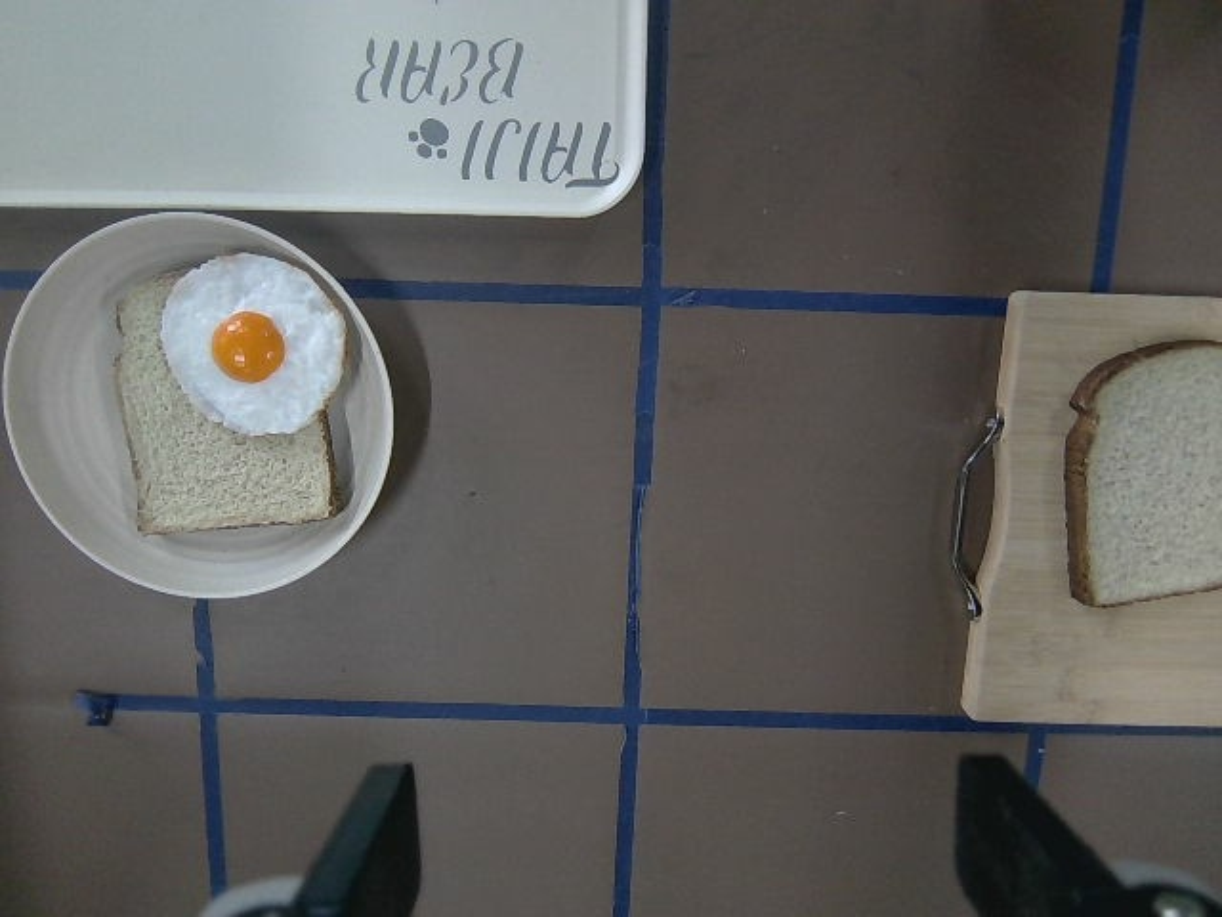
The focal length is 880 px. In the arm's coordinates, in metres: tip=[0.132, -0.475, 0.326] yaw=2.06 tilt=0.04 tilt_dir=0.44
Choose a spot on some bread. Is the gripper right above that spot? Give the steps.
Bread: at (1142, 444)
Going straight down, the gripper lands at: (639, 484)
Error right in the picture: about 0.260 m
Error up in the picture: about 0.020 m
Picture right, in the arm's axes = (cos(yaw), sin(yaw)) = (cos(2.06), sin(2.06)) = (-0.470, 0.883)
Picture up, in the arm's axes = (-sin(yaw), cos(yaw)) = (-0.883, -0.470)
Move = error right * picture right + error up * picture up = 0.260 * (-0.470, 0.883) + 0.020 * (-0.883, -0.470) = (-0.140, 0.220) m
Target = tip + move = (0.132, -0.475) + (-0.140, 0.220) = (-0.008, -0.255) m
Distance to move = sqrt((-0.140)^2 + 0.220^2) = 0.261 m
Lined up (within 0.02 m)? 0.261 >= 0.02, so no
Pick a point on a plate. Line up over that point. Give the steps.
Plate: at (62, 392)
Going straight down, the gripper lands at: (639, 484)
Error right in the picture: about -0.305 m
Error up in the picture: about 0.058 m
Picture right, in the arm's axes = (cos(yaw), sin(yaw)) = (cos(2.06), sin(2.06)) = (-0.470, 0.883)
Picture up, in the arm's axes = (-sin(yaw), cos(yaw)) = (-0.883, -0.470)
Move = error right * picture right + error up * picture up = -0.305 * (-0.470, 0.883) + 0.058 * (-0.883, -0.470) = (0.092, -0.297) m
Target = tip + move = (0.132, -0.475) + (0.092, -0.297) = (0.224, -0.772) m
Distance to move = sqrt(0.092^2 + (-0.297)^2) = 0.311 m
Lined up before the move (within 0.02 m)? 0.311 >= 0.02, so no
